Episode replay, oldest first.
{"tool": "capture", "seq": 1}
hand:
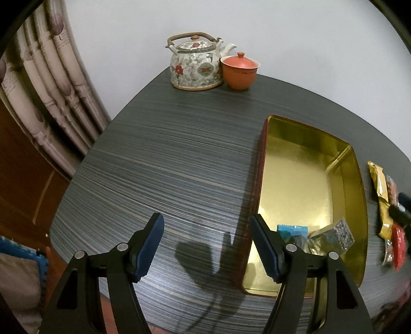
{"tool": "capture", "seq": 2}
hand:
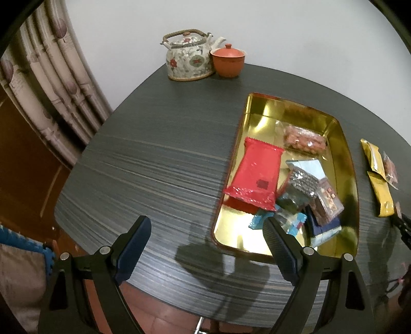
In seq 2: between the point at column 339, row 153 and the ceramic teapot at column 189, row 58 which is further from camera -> The ceramic teapot at column 189, row 58
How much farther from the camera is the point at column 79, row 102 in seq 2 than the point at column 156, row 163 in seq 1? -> 327 millimetres
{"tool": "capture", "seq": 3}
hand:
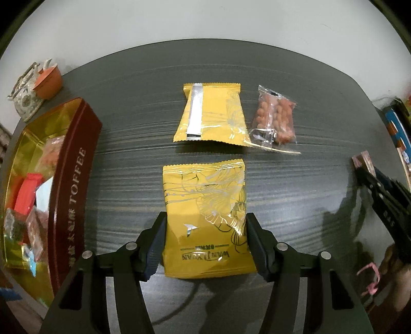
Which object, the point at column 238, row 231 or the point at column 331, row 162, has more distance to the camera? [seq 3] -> The point at column 331, row 162
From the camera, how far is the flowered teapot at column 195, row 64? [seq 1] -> About 281 millimetres
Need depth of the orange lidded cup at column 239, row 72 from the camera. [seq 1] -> About 284 millimetres
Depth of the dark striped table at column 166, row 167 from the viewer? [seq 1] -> About 232 millimetres
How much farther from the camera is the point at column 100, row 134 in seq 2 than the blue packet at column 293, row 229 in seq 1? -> 112 millimetres
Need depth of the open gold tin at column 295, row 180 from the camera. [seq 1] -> About 213 millimetres
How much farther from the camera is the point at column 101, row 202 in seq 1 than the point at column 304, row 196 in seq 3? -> 66 millimetres
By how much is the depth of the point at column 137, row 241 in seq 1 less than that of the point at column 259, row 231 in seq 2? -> 92 millimetres
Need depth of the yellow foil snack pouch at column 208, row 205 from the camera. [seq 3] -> About 104 millimetres
